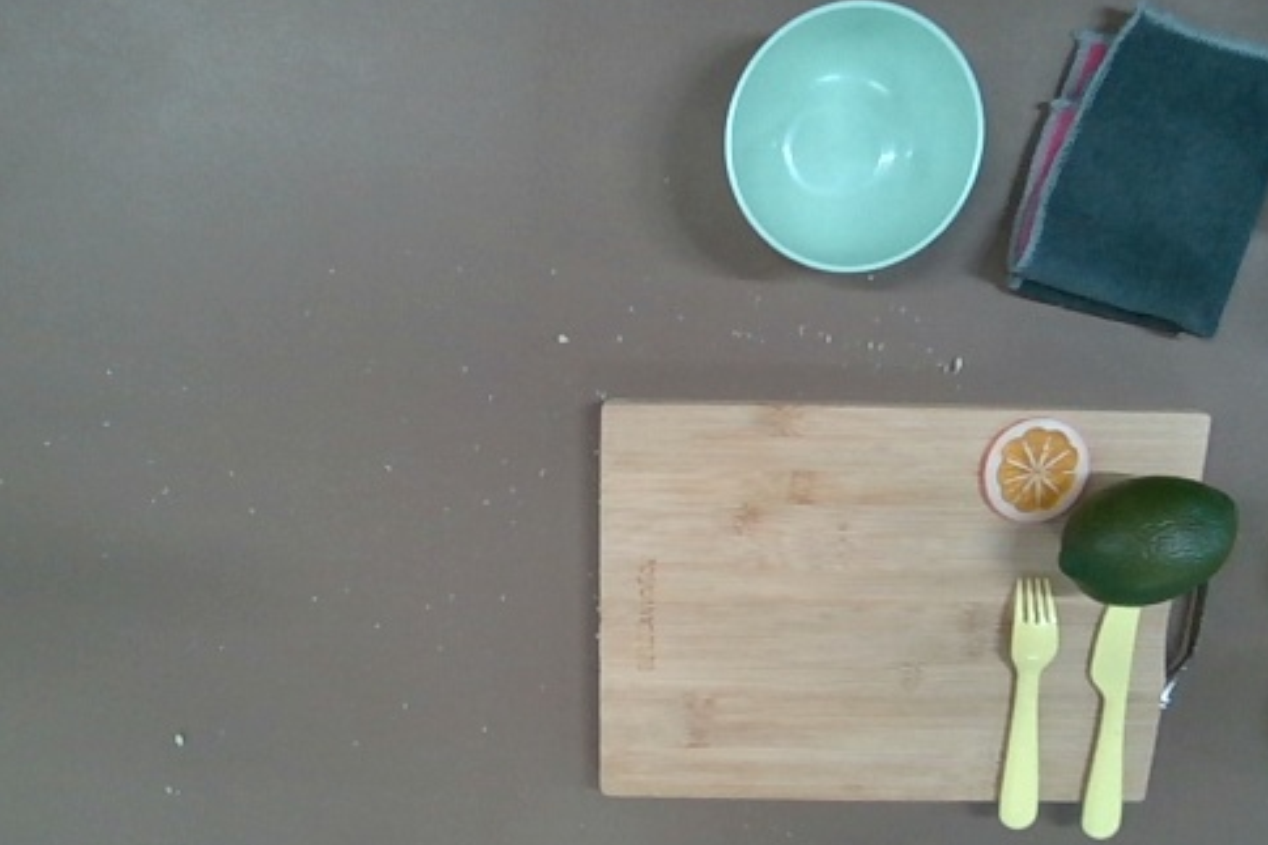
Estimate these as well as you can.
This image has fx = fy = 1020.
Q1. Is a gripper opening of 200 mm wide enough to fit around the blue bowl at (x=858, y=105)?
Options: No | Yes
A1. Yes

Q2. Which direction must the blue bowl at (x=858, y=105) be moved, horizontally, to be centred in the photograph?
Options: right | left
A2. left

Q3. With respect to the cutting board at (x=811, y=563), what is the relative position of the blue bowl at (x=858, y=105) along the camera's left/right, up/down and forward/back axes?
Options: 12 mm to the right, 229 mm down, 68 mm back | 12 mm to the right, 229 mm up, 68 mm back
A3. 12 mm to the right, 229 mm up, 68 mm back

